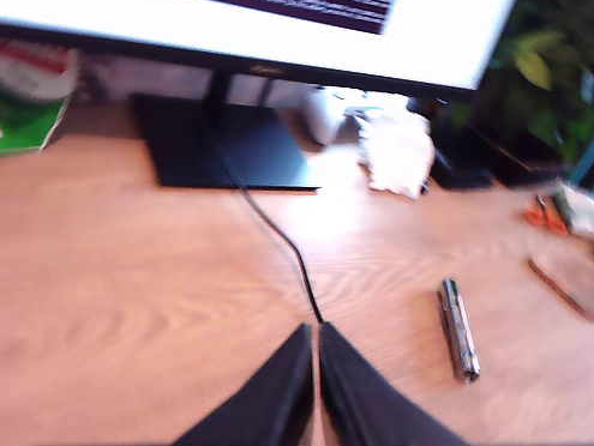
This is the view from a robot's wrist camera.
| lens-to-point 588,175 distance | 862 millimetres. |
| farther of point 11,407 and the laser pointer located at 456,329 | The laser pointer located at 456,329. |
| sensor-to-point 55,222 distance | 440 millimetres. |
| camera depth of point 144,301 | 403 millimetres. |
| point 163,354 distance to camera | 370 millimetres. |
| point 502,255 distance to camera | 610 millimetres. |
